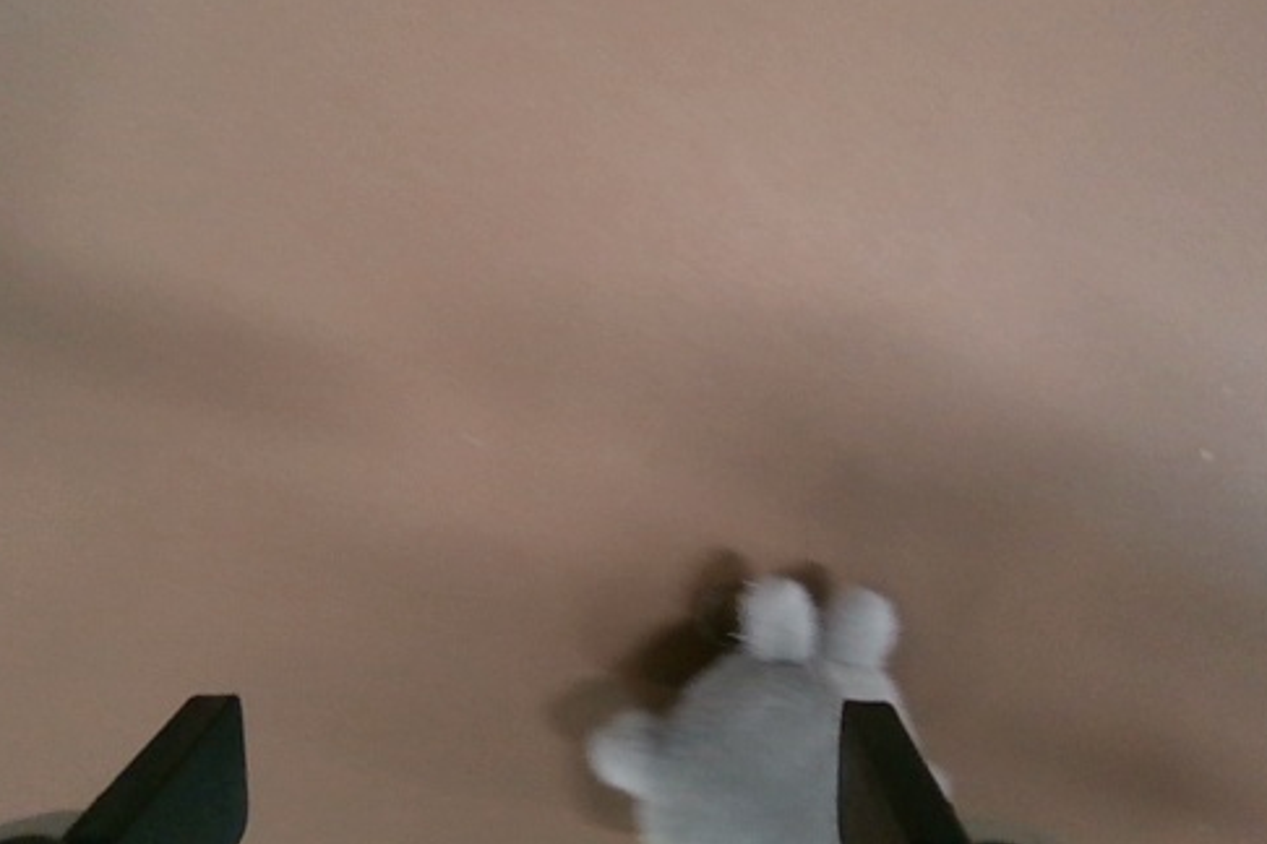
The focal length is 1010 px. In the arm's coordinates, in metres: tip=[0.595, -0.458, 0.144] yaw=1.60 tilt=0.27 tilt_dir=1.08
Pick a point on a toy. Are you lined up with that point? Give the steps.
Toy: at (767, 795)
Where the gripper would land: (456, 485)
Offset right in the image ≈ 0.072 m
Offset up in the image ≈ -0.073 m
Image right, in the arm's axes = (cos(yaw), sin(yaw)) = (cos(1.60), sin(1.60)) = (-0.029, 1.000)
Image up, in the arm's axes = (-sin(yaw), cos(yaw)) = (-1.000, -0.029)
Move = offset right * image right + offset up * image up = 0.072 * (-0.029, 1.000) + (-0.073) * (-1.000, -0.029) = (0.071, 0.074) m
New position = tip + move = (0.595, -0.458) + (0.071, 0.074) = (0.666, -0.384) m
Distance to move = sqrt(0.071^2 + 0.074^2) = 0.103 m
Lined up (within 0.02 m)? 0.103 >= 0.02, so no
